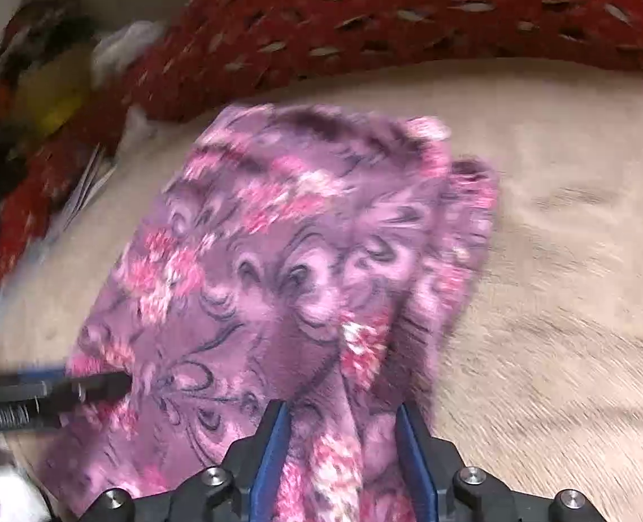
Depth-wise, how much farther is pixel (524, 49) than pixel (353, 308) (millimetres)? Looks like 227 mm.
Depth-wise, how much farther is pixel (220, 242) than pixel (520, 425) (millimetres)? Looks like 65 mm.
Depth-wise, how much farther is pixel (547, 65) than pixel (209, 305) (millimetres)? Looks like 125 mm.
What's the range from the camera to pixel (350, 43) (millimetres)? 426 mm.
